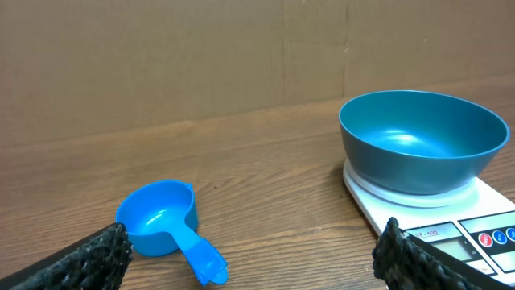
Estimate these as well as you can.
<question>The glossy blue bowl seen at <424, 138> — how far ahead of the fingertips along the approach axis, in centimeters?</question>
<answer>25.4 cm.</answer>
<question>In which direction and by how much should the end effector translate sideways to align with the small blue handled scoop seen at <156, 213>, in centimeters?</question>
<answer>Left: 13.1 cm.</answer>
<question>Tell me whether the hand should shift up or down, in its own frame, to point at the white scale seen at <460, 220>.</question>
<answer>Down.</answer>
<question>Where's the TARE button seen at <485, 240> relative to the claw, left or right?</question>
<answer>Right.</answer>
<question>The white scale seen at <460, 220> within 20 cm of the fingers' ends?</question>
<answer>No.</answer>
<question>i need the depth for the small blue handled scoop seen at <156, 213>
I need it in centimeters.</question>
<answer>33.5 cm.</answer>
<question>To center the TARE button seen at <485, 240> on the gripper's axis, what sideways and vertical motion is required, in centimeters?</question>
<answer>Right: 21.9 cm and down: 11.9 cm.</answer>
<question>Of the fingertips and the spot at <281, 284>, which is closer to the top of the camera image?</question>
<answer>The fingertips.</answer>
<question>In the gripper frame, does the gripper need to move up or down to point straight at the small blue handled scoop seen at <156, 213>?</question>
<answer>Down.</answer>
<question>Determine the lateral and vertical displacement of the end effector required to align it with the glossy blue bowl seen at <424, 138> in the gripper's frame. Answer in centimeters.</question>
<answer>Right: 22.7 cm and down: 7.5 cm.</answer>
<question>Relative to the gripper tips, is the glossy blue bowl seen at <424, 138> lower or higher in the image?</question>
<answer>Higher.</answer>
